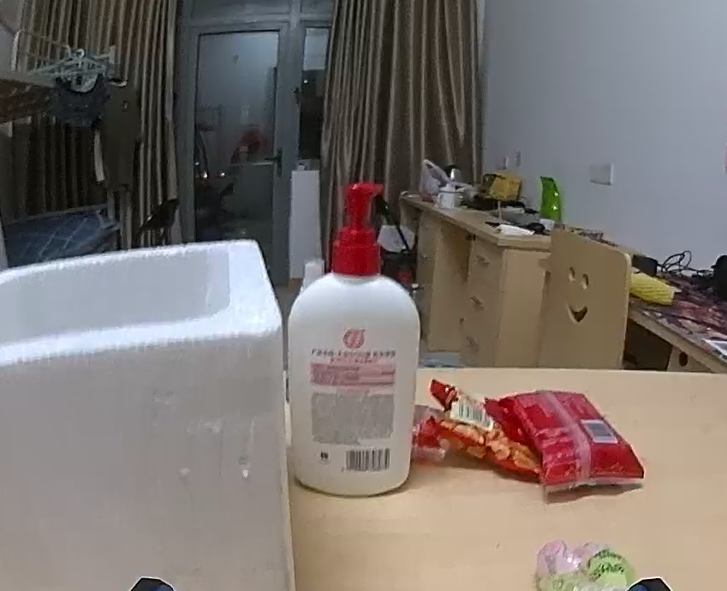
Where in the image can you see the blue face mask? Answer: I don't see any blue face mask in this image.
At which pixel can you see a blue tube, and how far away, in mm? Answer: I don't see the blue tube anywhere in the frame.
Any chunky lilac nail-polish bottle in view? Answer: No.
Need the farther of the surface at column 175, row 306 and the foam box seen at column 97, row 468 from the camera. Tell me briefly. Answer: The surface at column 175, row 306 is further.
